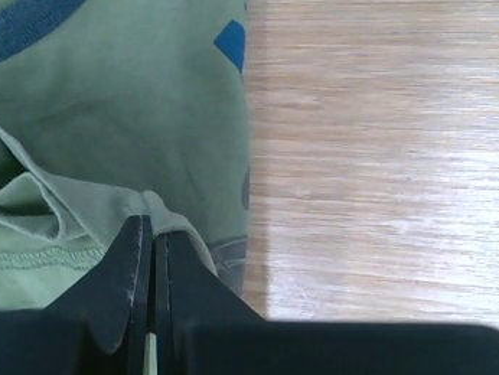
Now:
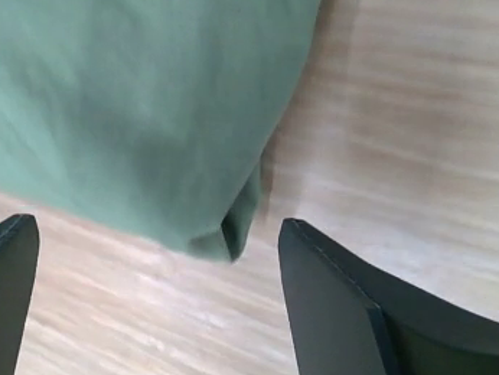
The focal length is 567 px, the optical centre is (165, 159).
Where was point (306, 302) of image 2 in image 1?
on the gripper
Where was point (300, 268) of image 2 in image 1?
on the gripper
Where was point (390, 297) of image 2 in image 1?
on the gripper
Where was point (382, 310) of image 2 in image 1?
on the gripper
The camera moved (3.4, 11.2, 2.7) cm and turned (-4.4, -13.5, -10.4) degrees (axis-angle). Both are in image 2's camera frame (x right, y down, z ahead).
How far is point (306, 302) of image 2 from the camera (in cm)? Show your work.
In image 1: it moves with the camera, so can't triangulate
Depth by eye: about 12.0 cm
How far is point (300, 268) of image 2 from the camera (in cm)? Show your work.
In image 1: it moves with the camera, so can't triangulate
Depth by eye: about 12.5 cm
